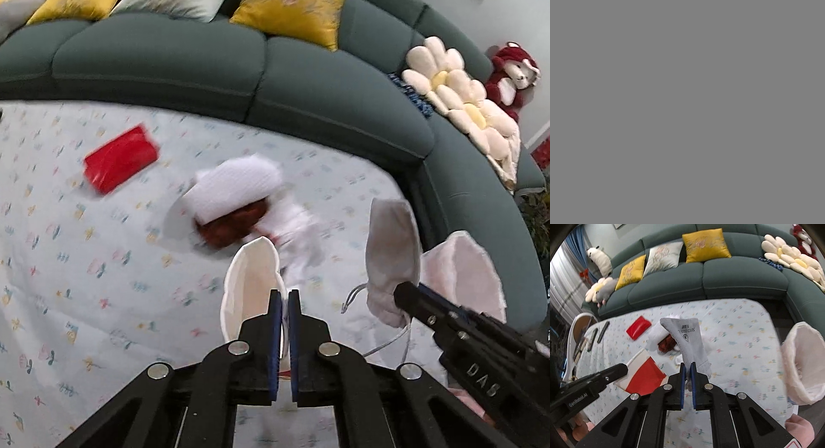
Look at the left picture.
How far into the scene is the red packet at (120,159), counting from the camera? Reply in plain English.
About 10.3 in.
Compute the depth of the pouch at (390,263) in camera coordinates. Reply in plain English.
It's 7.1 in away.
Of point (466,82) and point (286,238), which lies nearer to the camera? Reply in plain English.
Point (286,238) is the nearer one.
